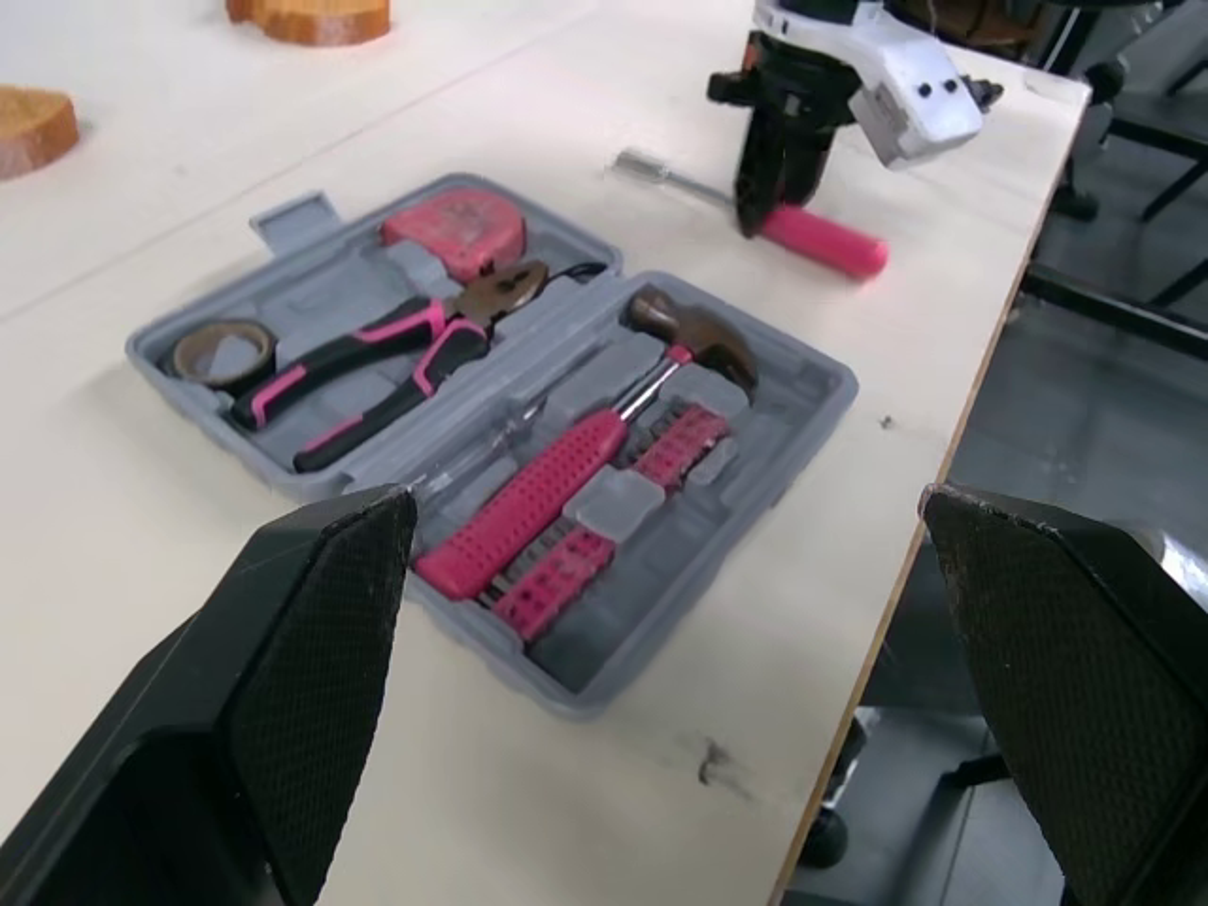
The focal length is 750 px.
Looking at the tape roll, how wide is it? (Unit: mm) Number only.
42
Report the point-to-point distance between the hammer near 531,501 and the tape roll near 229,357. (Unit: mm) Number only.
149
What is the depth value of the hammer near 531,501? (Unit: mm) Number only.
271
